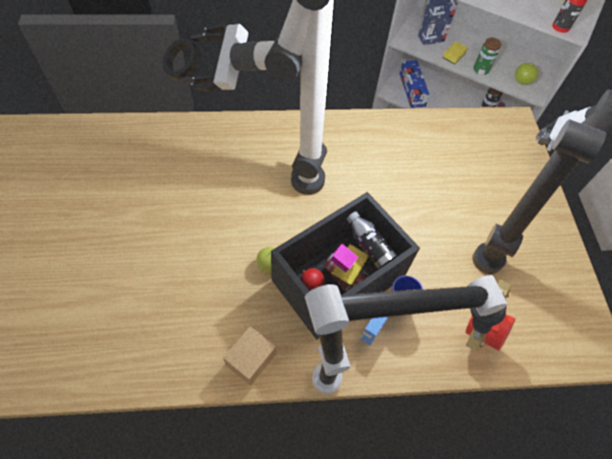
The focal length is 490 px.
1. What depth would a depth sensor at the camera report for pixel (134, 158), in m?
1.49
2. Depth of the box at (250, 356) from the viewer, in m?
1.13
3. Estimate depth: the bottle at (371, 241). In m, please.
1.18
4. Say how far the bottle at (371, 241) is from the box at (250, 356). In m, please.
0.39
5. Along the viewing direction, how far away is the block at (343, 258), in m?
1.18
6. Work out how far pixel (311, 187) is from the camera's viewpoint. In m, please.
1.42
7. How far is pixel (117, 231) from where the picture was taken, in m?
1.36
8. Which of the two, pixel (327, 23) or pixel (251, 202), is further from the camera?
pixel (251, 202)
